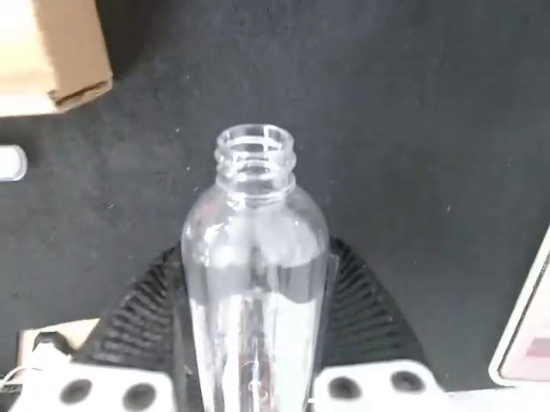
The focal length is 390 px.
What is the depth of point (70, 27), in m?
0.148
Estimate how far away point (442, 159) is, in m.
0.193
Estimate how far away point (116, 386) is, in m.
0.076
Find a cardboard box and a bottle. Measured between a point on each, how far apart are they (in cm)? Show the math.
Cardboard box: at (54, 60), depth ~ 13.7 cm
Bottle: at (254, 236), depth ~ 10.3 cm
Offset in the image plane ~ 9.2 cm
Depth offset = 13.7 - 10.3 = 3.4 cm
Distance = sqrt(offset in the image plane**2 + depth offset**2) = sqrt(9.2**2 + 3.4**2) = 9.8 cm
